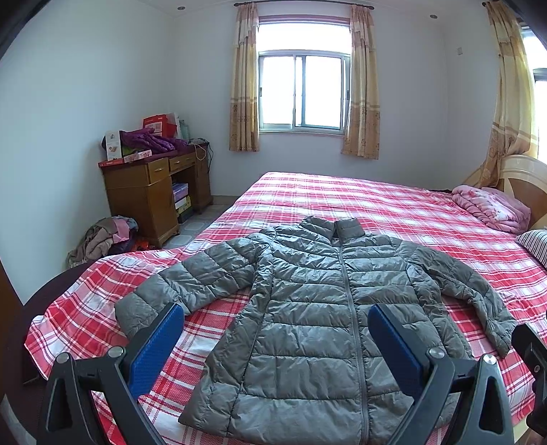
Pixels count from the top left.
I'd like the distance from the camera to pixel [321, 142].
222 centimetres
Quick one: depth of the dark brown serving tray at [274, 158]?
no dark brown serving tray in this image
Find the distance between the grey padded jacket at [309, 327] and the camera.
34 centimetres
